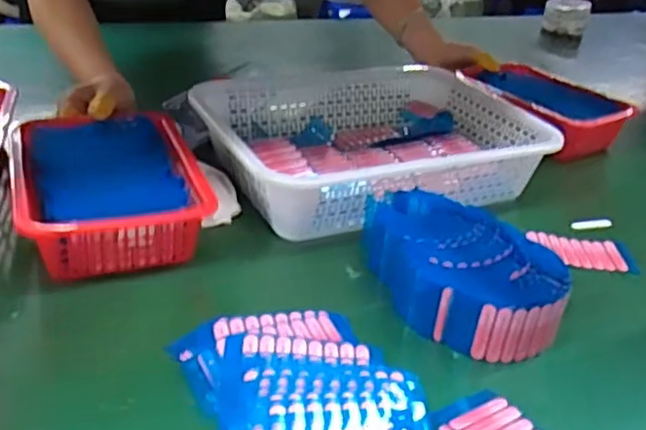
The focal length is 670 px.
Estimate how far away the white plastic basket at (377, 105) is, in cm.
78.8
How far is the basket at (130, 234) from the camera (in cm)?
62.5
